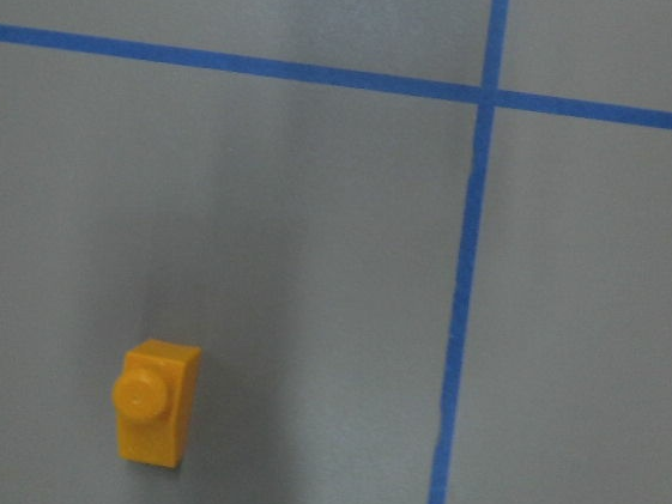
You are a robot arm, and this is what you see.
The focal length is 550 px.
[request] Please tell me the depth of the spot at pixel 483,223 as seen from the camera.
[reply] Roughly 12.6 inches.
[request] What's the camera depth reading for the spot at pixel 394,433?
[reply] Roughly 12.7 inches from the viewpoint.
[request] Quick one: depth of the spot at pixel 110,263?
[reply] 12.5 inches.
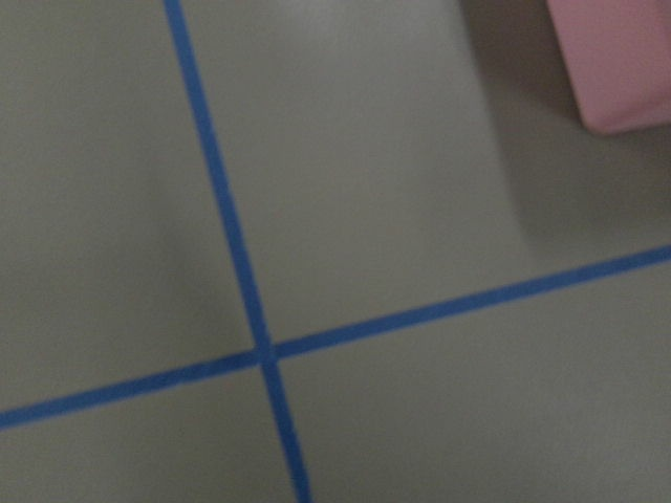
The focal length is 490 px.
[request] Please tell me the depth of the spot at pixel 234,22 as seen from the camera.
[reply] Roughly 11.8 inches.
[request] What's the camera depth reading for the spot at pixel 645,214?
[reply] Roughly 12.1 inches from the viewpoint.
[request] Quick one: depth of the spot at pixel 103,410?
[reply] 10.7 inches.
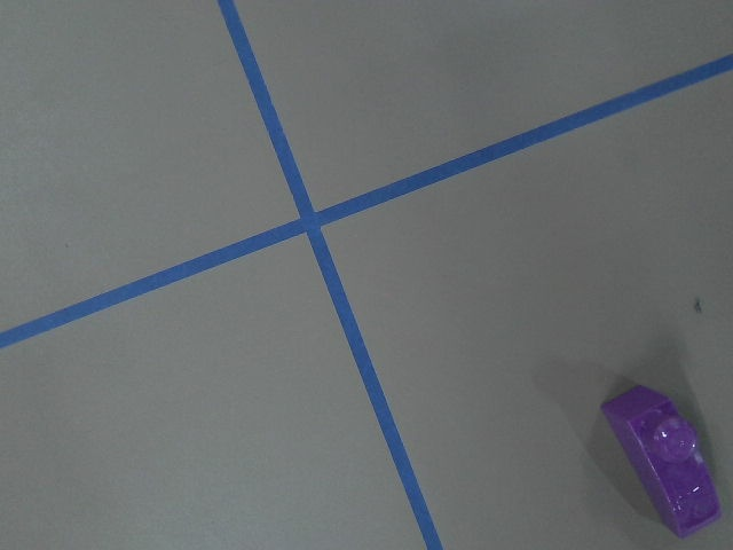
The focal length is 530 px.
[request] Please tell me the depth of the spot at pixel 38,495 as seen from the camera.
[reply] Roughly 14.3 inches.
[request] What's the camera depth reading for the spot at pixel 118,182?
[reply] Roughly 14.1 inches from the viewpoint.
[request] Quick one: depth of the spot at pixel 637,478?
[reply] 14.3 inches.
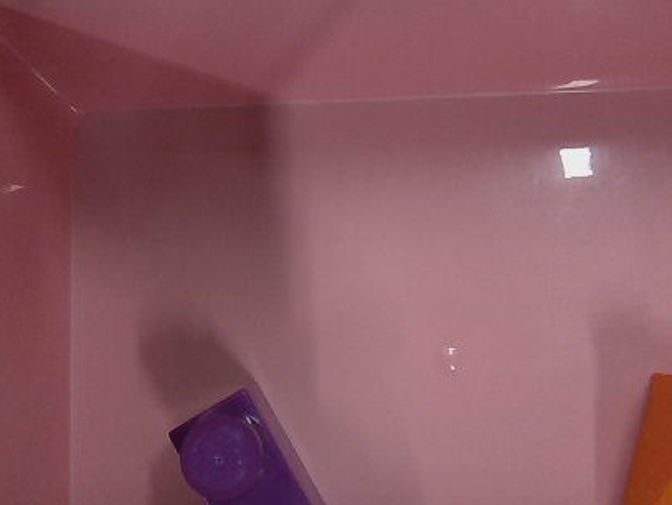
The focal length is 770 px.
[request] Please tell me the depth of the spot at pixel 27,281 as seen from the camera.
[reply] Roughly 10.8 inches.
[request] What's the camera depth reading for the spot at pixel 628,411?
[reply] Roughly 12.2 inches from the viewpoint.
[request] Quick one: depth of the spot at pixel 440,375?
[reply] 12.2 inches.
